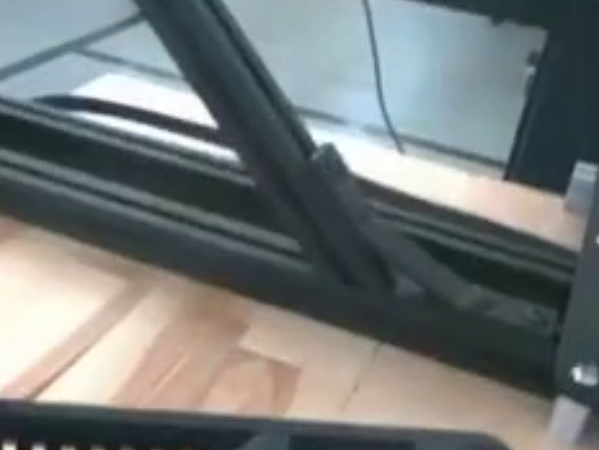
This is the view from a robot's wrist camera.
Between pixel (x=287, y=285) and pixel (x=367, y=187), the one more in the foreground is pixel (x=287, y=285).
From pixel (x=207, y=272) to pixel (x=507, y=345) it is 5 inches.
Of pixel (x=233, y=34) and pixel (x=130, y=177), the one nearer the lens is pixel (x=233, y=34).
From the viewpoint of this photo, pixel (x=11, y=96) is 17 inches away.
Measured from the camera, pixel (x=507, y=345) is 12 inches away.
